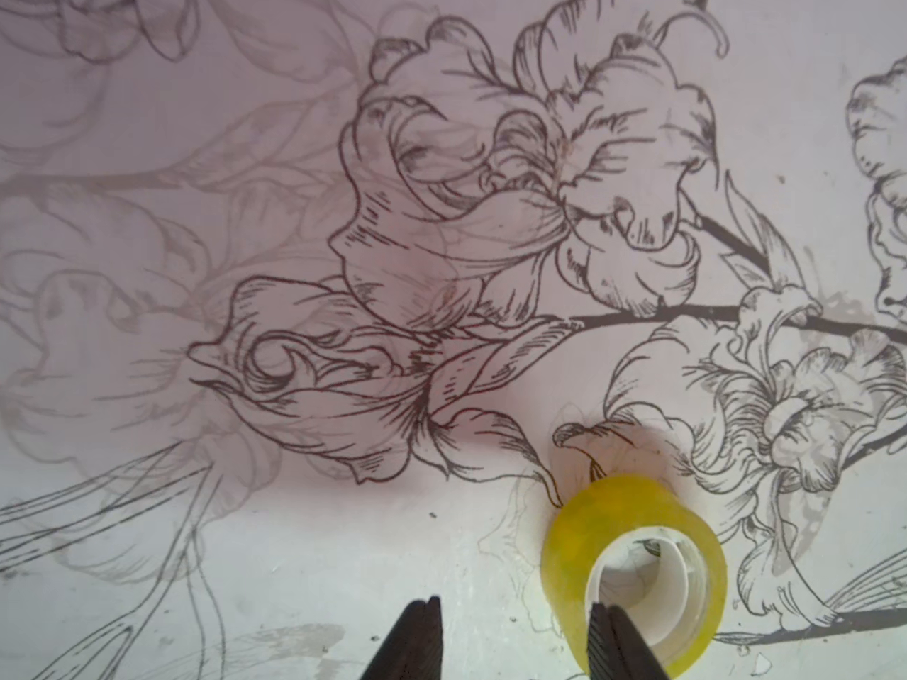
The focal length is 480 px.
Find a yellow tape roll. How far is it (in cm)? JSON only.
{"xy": [632, 513], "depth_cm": 11.9}
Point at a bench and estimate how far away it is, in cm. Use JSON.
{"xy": [155, 590], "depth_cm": 11.1}
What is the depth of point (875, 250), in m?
0.139
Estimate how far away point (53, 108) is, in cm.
9.3
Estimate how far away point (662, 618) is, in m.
0.132
